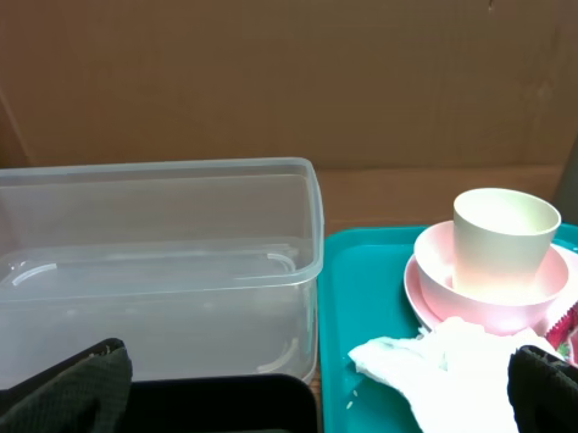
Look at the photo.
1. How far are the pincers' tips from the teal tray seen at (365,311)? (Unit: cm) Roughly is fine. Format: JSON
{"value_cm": 25}
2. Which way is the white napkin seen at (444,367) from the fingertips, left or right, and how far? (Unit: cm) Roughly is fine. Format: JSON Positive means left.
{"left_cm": -8}
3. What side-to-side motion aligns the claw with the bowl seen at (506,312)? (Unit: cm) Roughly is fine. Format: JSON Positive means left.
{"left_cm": -13}
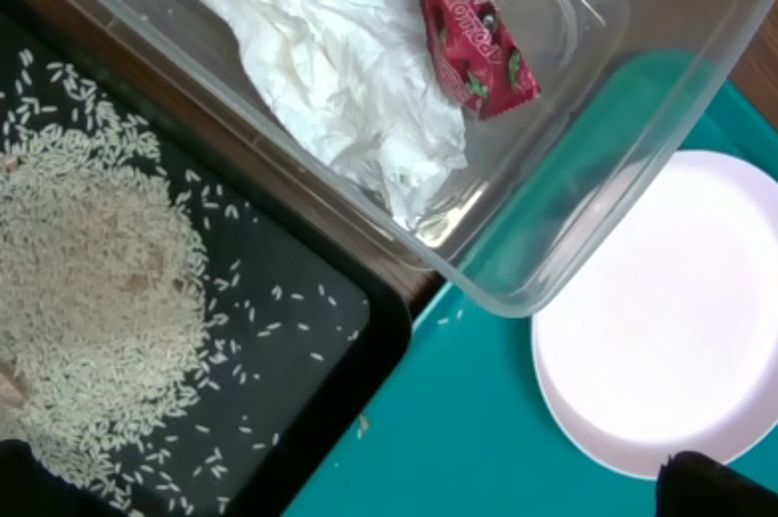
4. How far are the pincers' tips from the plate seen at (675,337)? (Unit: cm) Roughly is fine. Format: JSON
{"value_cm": 34}
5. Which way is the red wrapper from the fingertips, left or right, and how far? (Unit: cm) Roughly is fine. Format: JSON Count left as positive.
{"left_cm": -6}
